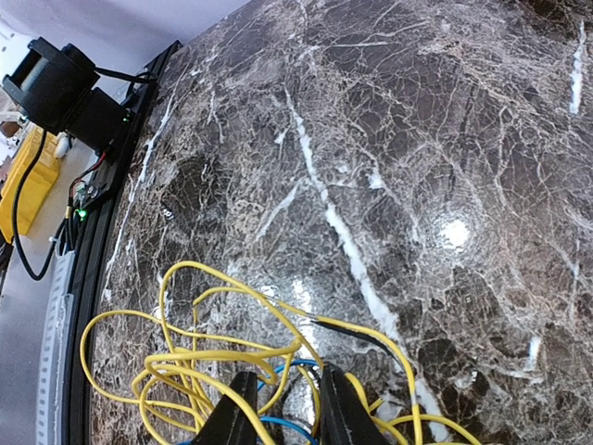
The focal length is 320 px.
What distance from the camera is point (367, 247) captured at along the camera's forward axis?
12.6cm

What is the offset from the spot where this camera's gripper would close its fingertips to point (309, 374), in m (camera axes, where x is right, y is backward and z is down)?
(0.008, -0.019, 0.006)

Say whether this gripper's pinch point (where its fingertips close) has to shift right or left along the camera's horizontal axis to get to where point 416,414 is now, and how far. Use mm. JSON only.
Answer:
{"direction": "right", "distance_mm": 42}

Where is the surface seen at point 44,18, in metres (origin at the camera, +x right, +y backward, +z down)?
(-0.421, -0.357, -0.356)

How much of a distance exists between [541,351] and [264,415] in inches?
4.17

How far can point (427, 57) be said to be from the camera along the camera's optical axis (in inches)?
6.01

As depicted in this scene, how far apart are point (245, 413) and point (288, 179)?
0.387ft

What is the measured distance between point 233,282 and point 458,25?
0.658 feet

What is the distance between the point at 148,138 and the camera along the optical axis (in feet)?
0.971

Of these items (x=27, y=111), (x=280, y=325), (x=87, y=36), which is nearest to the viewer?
(x=280, y=325)

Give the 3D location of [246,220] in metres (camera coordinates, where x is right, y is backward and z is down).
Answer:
(-0.022, -0.168, -0.002)

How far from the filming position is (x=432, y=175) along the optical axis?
123 millimetres

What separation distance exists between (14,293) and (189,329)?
0.470 metres

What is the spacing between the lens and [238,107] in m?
0.227

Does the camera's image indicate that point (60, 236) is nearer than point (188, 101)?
No

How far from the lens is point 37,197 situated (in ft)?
1.504

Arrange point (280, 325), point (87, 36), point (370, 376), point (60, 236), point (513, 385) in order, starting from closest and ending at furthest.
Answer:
point (513, 385), point (370, 376), point (280, 325), point (60, 236), point (87, 36)

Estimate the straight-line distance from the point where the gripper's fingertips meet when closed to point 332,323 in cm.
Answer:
3.3

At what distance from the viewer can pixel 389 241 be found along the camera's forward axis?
4.78 inches

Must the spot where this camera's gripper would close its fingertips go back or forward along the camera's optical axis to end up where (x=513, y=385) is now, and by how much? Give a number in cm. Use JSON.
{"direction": "back", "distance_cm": 1.9}

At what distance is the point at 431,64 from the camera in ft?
0.489

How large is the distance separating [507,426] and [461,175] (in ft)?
0.314

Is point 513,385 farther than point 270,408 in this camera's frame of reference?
No

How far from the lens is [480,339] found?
88mm

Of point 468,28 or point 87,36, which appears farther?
point 87,36

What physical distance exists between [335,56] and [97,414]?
29.7 centimetres

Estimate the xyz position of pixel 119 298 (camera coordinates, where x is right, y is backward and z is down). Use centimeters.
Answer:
(-12.1, -20.2, 5.4)
